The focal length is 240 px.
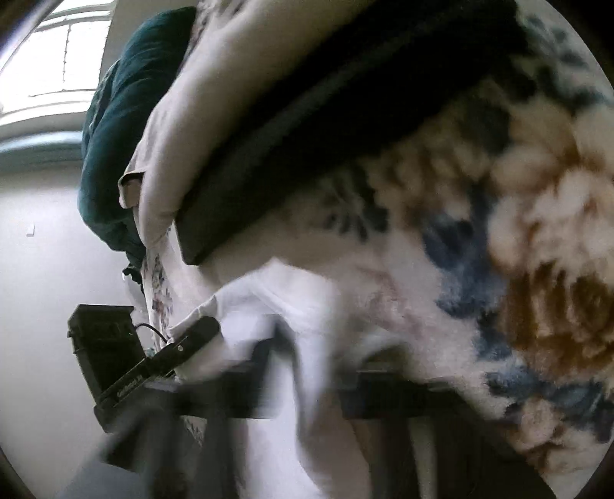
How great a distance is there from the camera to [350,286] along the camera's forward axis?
3.90 inches

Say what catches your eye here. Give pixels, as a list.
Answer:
- white garment [292,307]

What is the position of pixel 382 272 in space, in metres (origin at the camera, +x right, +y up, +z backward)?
(0.032, -0.005, -0.090)

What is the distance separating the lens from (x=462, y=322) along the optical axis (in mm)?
66

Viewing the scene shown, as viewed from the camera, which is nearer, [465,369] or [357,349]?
[465,369]

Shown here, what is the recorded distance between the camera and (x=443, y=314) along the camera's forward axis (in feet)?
0.234

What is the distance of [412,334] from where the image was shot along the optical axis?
81 mm

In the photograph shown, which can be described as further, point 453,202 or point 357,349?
point 357,349

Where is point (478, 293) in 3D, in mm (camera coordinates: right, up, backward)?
(59, -11, -61)

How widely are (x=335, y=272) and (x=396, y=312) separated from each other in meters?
0.033

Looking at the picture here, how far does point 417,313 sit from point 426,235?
1.15 inches

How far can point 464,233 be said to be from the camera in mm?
64

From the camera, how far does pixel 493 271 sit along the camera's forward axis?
5.6 centimetres

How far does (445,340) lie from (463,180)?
57 millimetres

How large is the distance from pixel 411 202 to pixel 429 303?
0.122 ft

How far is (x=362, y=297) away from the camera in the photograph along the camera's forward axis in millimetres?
95

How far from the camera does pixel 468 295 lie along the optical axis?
6.4cm
